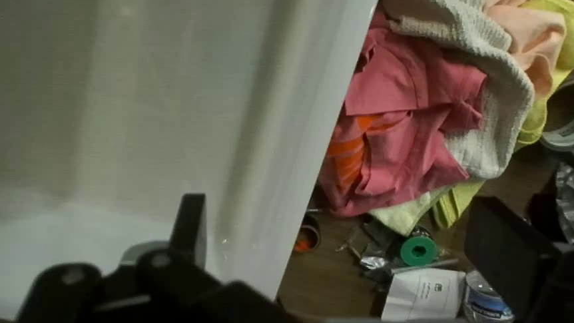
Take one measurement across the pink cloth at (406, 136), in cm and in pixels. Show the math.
Real size ≈ 20.3 cm
Edges: (383, 206), (437, 47)
Size in pixels = sqrt((437 - 383)^2 + (206 - 47)^2) = 168 px
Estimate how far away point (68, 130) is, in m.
0.358
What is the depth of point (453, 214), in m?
0.640
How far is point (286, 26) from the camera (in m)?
0.319
